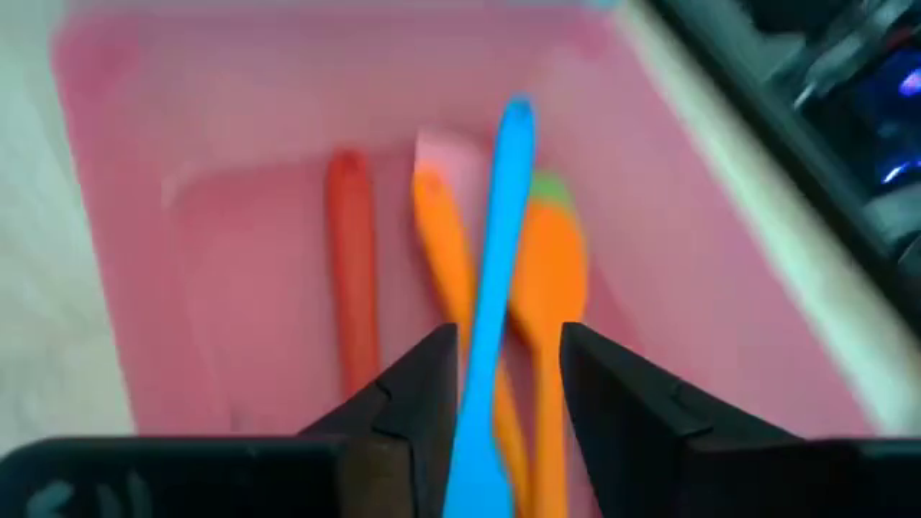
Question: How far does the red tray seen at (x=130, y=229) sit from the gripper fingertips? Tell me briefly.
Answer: Something like 5.4 inches.

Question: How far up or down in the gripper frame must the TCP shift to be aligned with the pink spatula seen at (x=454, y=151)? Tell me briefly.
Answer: A correction of 1.2 inches up.

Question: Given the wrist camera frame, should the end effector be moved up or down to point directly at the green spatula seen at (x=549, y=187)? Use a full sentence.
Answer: Go up to aim at the green spatula seen at (x=549, y=187).

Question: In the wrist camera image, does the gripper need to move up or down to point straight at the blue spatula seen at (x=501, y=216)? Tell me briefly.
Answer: The gripper should go up.

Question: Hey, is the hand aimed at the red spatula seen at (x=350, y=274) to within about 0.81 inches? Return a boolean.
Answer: false

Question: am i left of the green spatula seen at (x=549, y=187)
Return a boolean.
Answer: true

